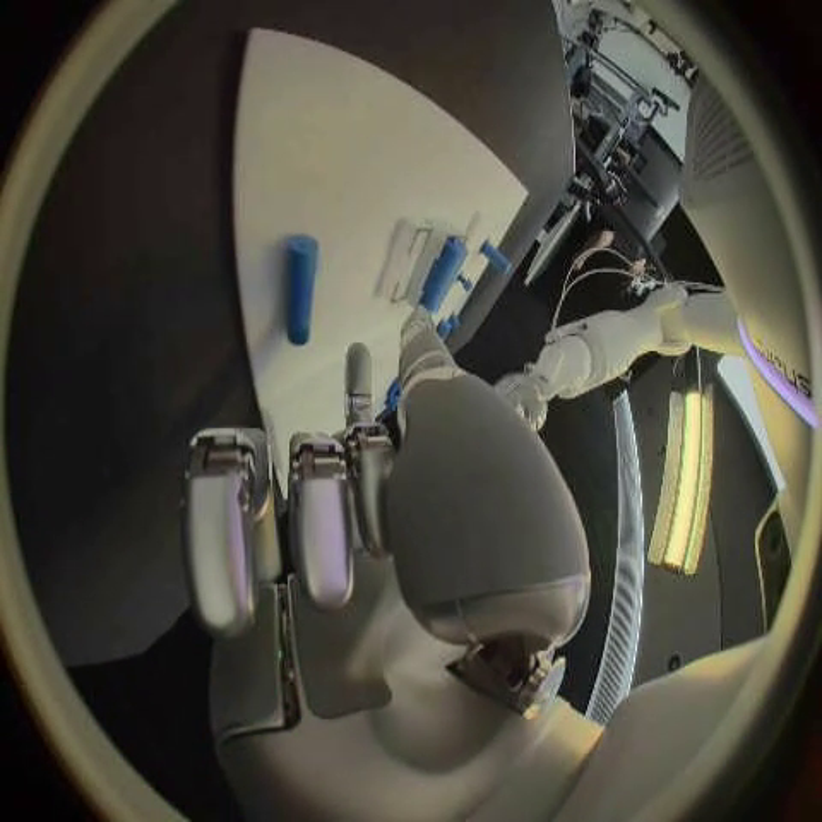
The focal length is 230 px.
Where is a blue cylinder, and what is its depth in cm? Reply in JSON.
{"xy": [300, 249], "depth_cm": 8.7}
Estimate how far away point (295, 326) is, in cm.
11.2
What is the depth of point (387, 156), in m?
0.097
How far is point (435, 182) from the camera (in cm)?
13.5
